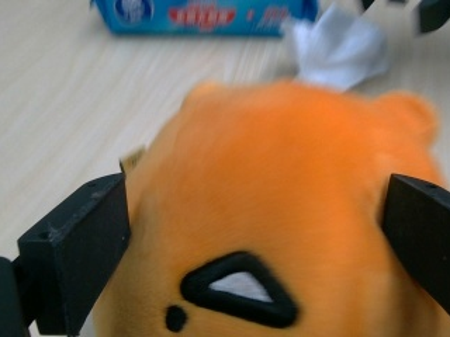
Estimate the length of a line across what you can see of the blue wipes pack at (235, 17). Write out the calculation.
Real size ≈ 19.8 cm
Edges: (103, 17), (315, 17)
Apparent size = 315 - 103 = 212 px
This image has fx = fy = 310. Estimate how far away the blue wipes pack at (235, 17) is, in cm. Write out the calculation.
Depth = focal length × real size / apparent size = 310 × 19.8 / 212 = 29.0 cm
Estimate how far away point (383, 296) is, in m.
0.085
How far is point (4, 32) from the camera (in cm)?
30.4
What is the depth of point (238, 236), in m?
0.092
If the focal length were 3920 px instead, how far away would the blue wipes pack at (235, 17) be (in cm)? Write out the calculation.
Depth = focal length × real size / apparent size = 3920 × 19.8 / 212 = 366.1 cm
